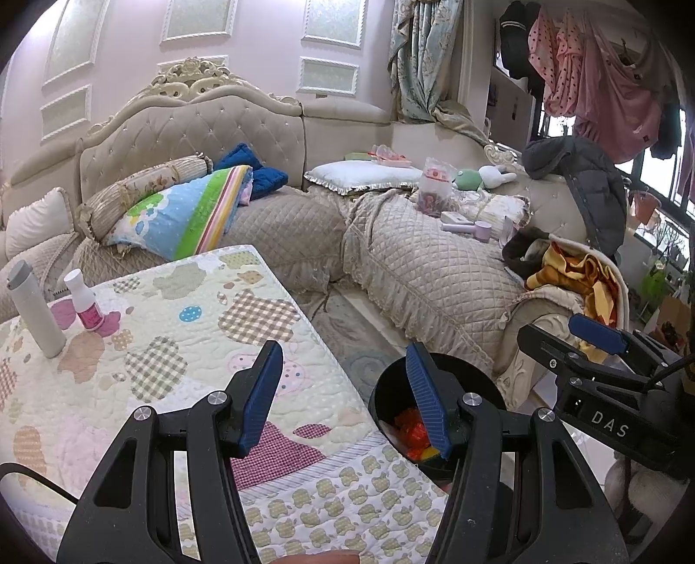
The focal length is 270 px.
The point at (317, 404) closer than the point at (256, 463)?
No
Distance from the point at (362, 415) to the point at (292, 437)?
8.4 centimetres
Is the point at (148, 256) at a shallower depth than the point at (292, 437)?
No
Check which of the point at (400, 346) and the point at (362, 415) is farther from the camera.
The point at (400, 346)
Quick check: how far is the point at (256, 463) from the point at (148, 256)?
92.1 centimetres
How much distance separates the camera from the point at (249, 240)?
103.2 centimetres
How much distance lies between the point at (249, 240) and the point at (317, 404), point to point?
88.2 centimetres
